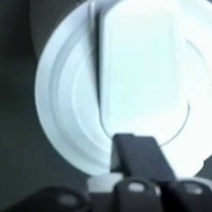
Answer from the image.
Query: Give the depth of the pale cap at x=143, y=64 relative to the camera. I need it in inches.
Result: Approx. 7.4 inches.
Query: Can you tell how far the surface at x=143, y=195 is from the camera? I need it in inches.
Result: Approx. 5.0 inches.
Query: Give me the range from the camera to the surface at x=93, y=58. I need it in inches.
Result: Approx. 7.5 inches.
Query: Based on this photo, what's the distance between the pale cap at x=143, y=64 and the surface at x=93, y=58? I need it in inches.
Result: Approx. 0.7 inches.
Query: Which one is more distant from the lens: the surface at x=159, y=126 or the surface at x=2, y=65?
Result: The surface at x=2, y=65.
Query: Checking: how far is the surface at x=60, y=36 from the surface at x=156, y=152? I need it in inches.
Result: Approx. 2.5 inches.
Query: Depth estimate for the surface at x=60, y=36, please. I need it in inches.
Result: Approx. 7.5 inches.
